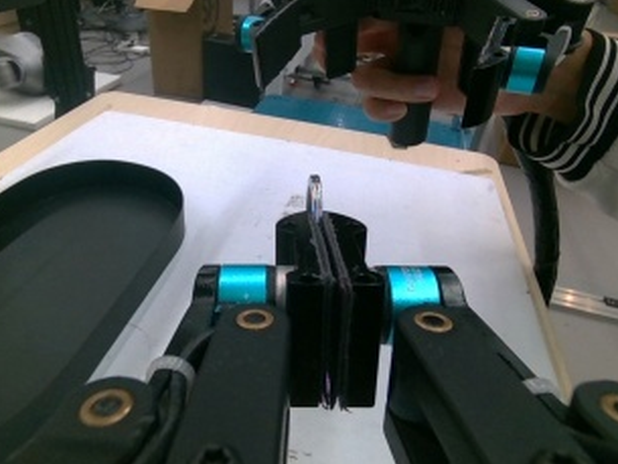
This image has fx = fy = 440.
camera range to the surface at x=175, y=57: 213.1 centimeters
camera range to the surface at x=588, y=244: 172.2 centimeters
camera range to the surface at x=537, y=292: 38.0 centimeters
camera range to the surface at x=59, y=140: 51.8 centimeters
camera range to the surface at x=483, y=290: 37.5 centimeters
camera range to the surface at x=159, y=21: 202.5 centimeters
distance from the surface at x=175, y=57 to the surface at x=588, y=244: 198.2 centimeters
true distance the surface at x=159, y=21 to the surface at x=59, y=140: 180.0 centimeters
